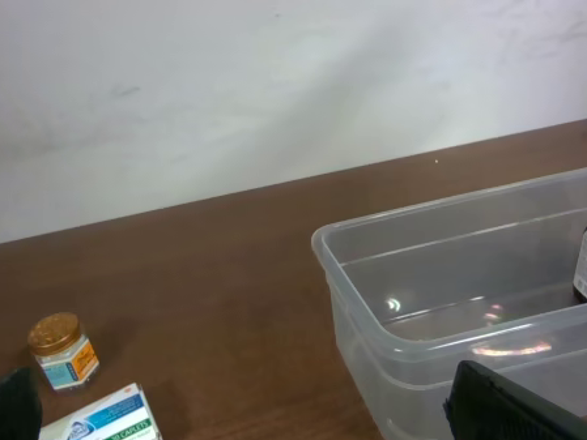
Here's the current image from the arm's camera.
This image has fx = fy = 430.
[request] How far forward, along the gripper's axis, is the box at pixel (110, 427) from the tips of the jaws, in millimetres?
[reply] 110 mm.
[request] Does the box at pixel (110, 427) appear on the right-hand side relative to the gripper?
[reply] No.
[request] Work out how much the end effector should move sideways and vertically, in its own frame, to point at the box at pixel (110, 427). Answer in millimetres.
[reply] Left: 85 mm and down: 148 mm.
